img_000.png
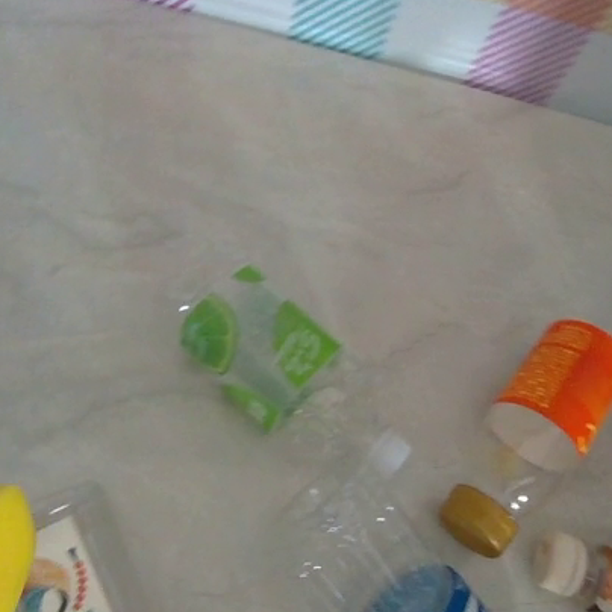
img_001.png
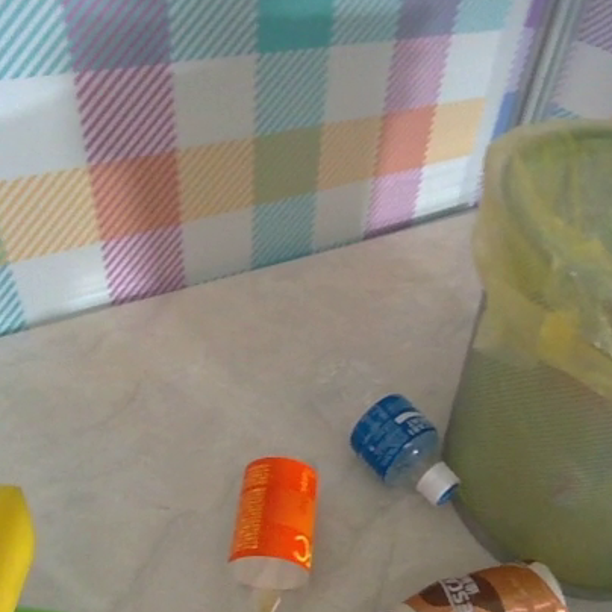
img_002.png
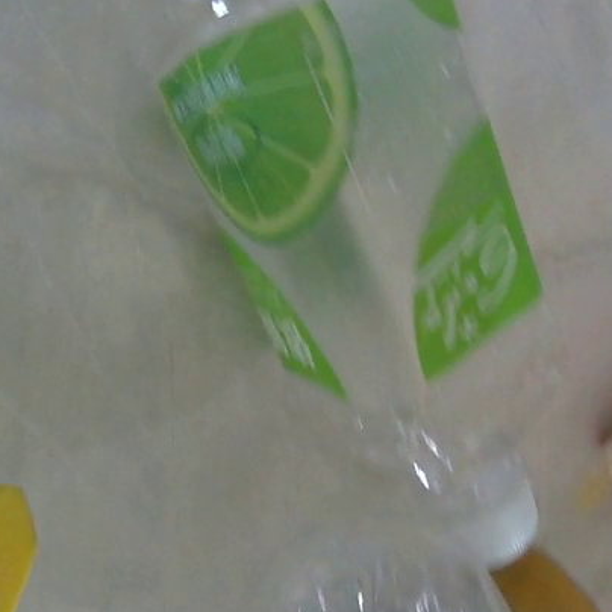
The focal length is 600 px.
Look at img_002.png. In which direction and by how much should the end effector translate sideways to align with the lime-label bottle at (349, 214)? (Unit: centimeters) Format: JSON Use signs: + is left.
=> {"left_cm": -0.4}
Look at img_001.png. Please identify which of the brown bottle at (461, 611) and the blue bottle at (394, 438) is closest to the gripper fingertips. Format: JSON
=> {"value": "brown bottle"}
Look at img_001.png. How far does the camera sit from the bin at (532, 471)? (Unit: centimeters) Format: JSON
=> {"value_cm": 39.8}
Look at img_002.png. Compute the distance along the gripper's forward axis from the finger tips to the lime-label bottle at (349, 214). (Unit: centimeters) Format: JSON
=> {"value_cm": 3.2}
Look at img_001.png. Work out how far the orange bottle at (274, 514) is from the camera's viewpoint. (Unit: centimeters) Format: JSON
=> {"value_cm": 41.8}
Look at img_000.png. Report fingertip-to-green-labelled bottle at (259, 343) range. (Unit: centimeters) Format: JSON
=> {"value_cm": 22.5}
